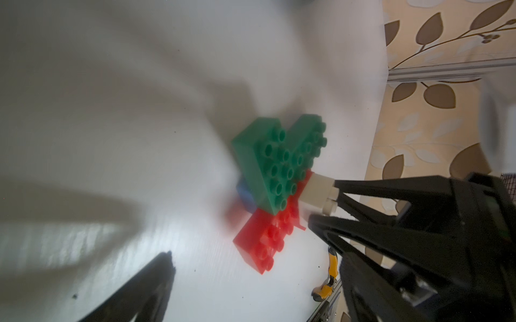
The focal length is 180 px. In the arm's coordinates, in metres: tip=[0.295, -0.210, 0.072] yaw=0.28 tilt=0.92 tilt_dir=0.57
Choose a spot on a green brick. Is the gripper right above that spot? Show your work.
Green brick: at (264, 158)
Going straight down, the gripper lands at: (195, 222)
Gap right in the image ≈ 0.033 m
Gap up in the image ≈ 0.043 m
Image right, in the arm's axes = (cos(yaw), sin(yaw)) = (cos(0.28), sin(0.28)) = (0.961, 0.276)
Image up, in the arm's axes = (-sin(yaw), cos(yaw)) = (-0.276, 0.961)
Move = gap right × image right + gap up × image up = 0.033 × (0.961, 0.276) + 0.043 × (-0.276, 0.961) = (0.020, 0.050) m
New position = tip + move = (0.295, -0.210) + (0.020, 0.050) = (0.315, -0.160) m
Length of the move = √(0.020² + 0.050²) = 0.054 m
Lined up (within 0.02 m)? 0.054 ≥ 0.02, so no
